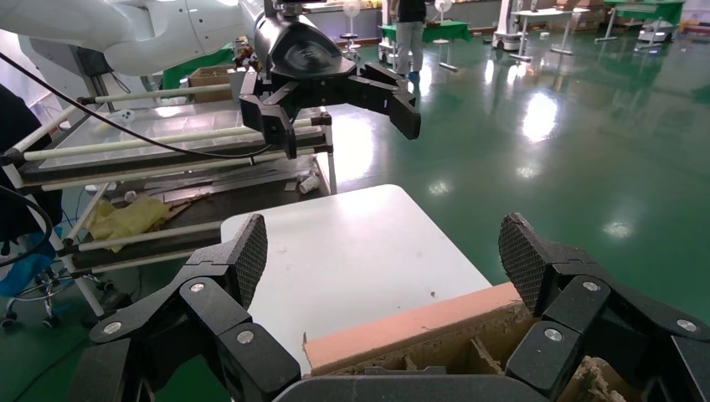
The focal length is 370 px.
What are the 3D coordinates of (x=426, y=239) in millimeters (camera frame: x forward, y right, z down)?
(1033, 195, 96)

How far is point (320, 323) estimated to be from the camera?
799mm

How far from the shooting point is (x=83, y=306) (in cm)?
198.2

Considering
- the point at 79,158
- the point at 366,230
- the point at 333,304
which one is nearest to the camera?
the point at 333,304

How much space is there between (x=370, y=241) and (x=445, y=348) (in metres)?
0.609

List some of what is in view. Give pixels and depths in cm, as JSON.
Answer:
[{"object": "white table", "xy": [352, 242], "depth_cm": 103.6}]

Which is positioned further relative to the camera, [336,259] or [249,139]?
[249,139]

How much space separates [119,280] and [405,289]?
2.012 meters

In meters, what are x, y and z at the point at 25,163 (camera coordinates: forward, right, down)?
(1.331, -1.222, -0.152)

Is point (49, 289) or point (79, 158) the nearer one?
point (79, 158)

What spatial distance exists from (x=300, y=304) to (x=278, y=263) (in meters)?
0.162

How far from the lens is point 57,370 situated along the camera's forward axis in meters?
1.662

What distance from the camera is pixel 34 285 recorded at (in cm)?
203.5

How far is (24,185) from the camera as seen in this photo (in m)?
1.337

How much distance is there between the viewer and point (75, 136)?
1.608 metres

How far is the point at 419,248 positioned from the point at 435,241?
56 millimetres

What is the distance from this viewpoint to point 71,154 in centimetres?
136.1

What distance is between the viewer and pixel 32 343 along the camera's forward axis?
70.69 inches
